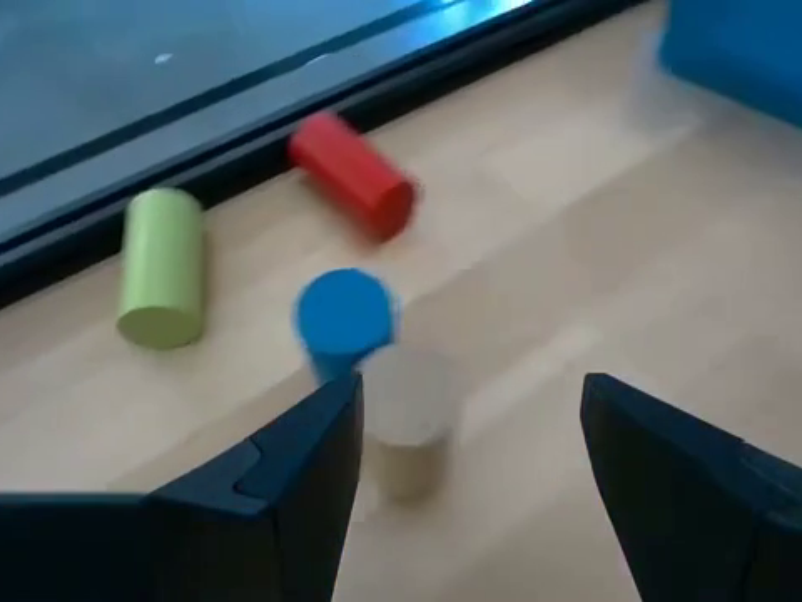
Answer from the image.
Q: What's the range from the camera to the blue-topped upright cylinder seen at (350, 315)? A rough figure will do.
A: About 16 cm.
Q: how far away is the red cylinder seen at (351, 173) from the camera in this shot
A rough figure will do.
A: About 23 cm.
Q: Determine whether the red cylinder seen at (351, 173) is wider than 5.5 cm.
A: No.
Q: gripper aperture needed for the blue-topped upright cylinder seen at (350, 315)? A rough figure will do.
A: About 3 cm.
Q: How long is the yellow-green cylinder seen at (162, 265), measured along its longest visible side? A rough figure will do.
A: About 7 cm.
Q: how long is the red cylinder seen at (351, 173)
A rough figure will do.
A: About 7 cm.
